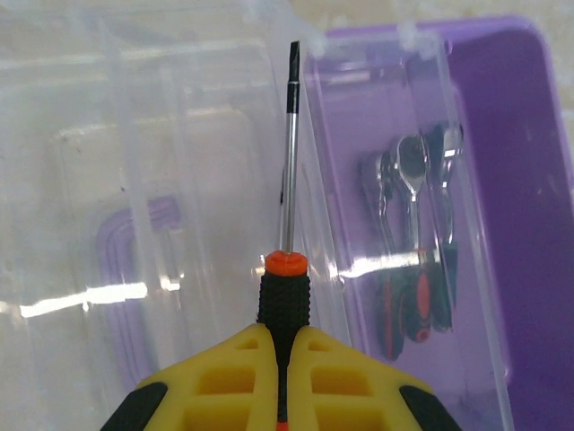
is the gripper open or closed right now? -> it's closed around the handle of a screwdriver.
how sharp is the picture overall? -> a bit soft and grainy
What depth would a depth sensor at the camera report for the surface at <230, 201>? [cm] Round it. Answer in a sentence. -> It's 24 centimeters away.
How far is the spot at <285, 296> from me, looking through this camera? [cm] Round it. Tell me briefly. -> 9 centimeters.
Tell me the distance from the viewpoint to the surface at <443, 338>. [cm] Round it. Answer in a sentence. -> It's 27 centimeters away.
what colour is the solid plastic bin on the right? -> purple
